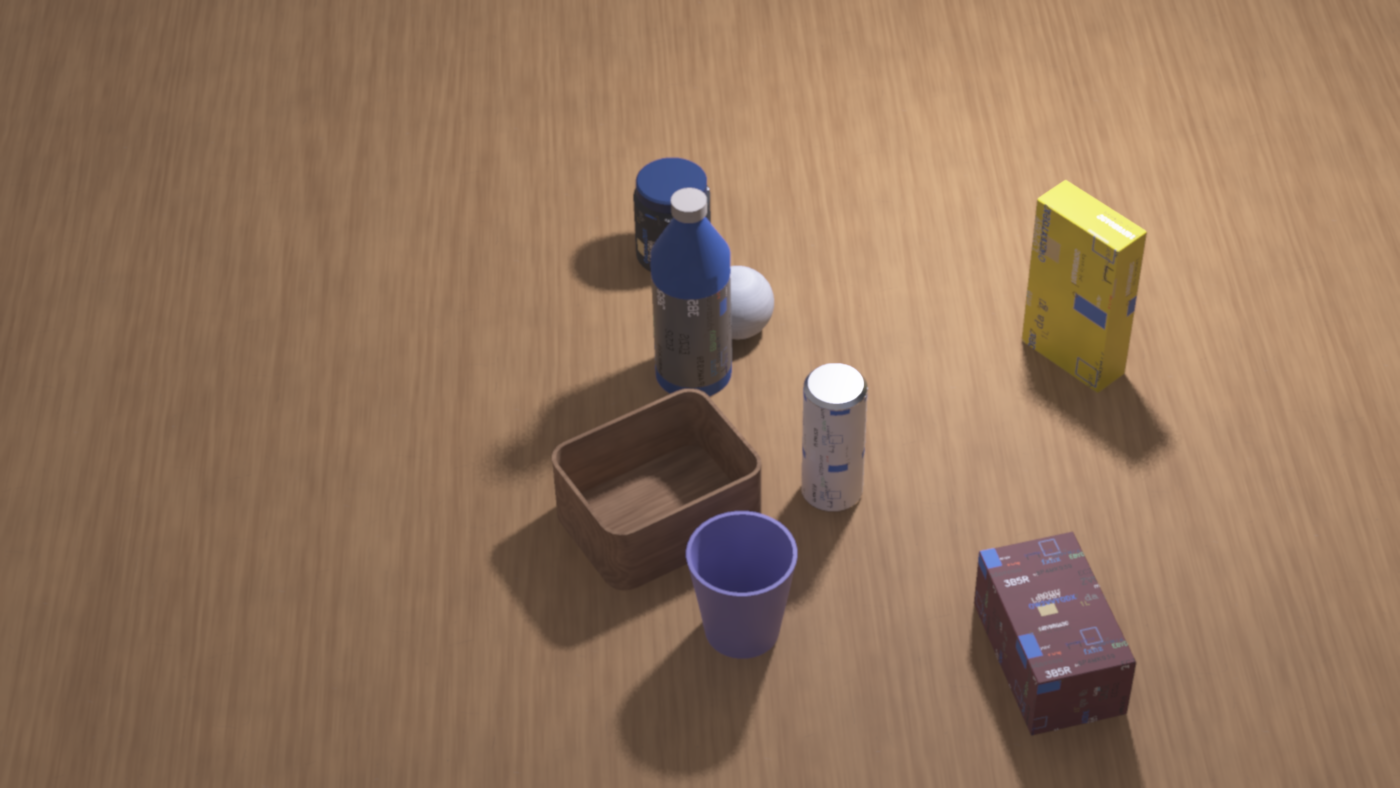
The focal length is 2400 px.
> Could you work out the distance between the box at pixel <1053, 633> and the cup at pixel <742, 567>?
roughly 0.26 m
> Where along the depth axis is the box at pixel <1053, 633>, counting from the camera?
roughly 1.87 m
> how far away is the can at pixel <833, 437> from the camera in this shot
roughly 1.98 m
> How far does the bin at pixel <652, 485> sit from the spot at <813, 484>?
roughly 0.14 m
> I'd like to know the distance between the spot at <216, 401> and the can at pixel <833, 437>.
roughly 0.57 m
